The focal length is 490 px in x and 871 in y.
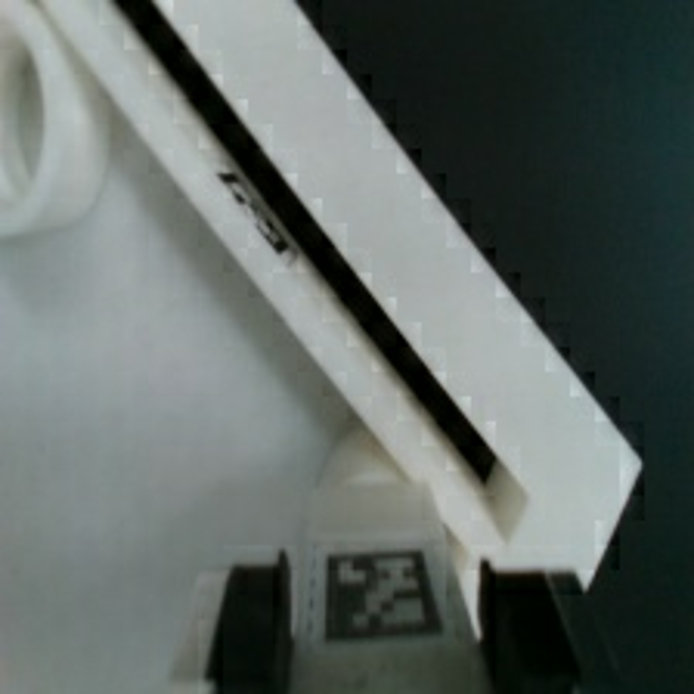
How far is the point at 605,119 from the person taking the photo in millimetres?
140

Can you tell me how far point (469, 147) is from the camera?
5.62 inches

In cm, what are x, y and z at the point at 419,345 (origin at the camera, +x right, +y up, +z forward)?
(1.7, -0.1, 12.0)

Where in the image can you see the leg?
(379, 590)

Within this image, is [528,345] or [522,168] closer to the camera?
[528,345]

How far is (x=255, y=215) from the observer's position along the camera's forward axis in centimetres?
12.5

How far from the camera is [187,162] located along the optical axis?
121mm

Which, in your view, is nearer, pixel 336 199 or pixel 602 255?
pixel 336 199

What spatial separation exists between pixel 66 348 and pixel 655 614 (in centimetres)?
18.8

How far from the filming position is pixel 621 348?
144 millimetres

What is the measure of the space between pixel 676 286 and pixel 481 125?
62 millimetres

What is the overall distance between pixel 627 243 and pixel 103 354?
15.8 cm

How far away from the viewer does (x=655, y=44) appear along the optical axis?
0.452ft

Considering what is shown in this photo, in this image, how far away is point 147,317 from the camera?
15.1cm

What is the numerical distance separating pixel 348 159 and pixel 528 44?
0.196 ft

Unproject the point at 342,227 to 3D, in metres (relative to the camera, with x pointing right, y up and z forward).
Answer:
(-0.002, 0.016, 0.119)

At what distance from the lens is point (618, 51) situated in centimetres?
13.9
